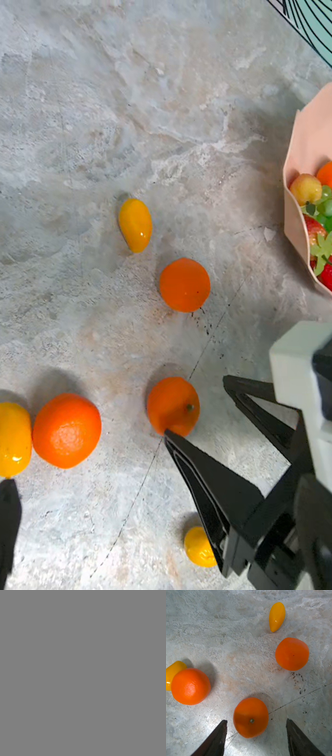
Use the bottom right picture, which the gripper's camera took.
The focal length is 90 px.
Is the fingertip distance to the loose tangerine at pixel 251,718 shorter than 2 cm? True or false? True
